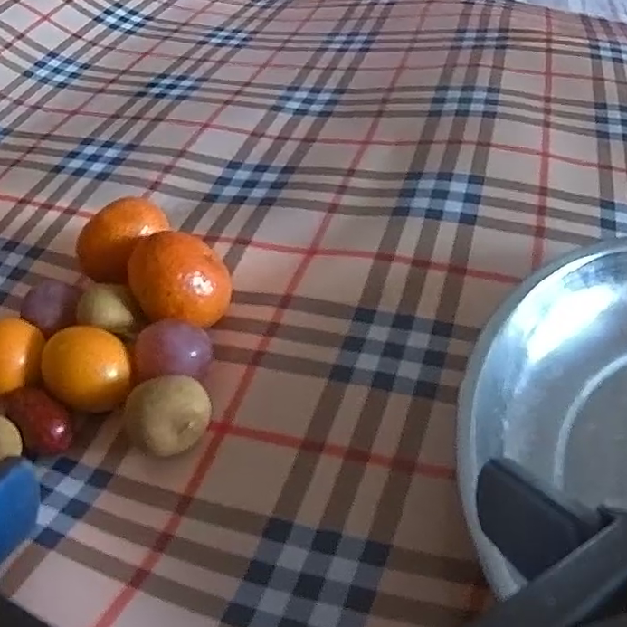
Prompt: To blur out the big orange mandarin at [175, 273] for privacy, which half of the image should I blur, right or left?
Response: left

Prompt: Suppose you stand behind the camera facing the same way. Which shoulder, left or right, is the big orange mandarin at [175, 273] farther from?
Response: right

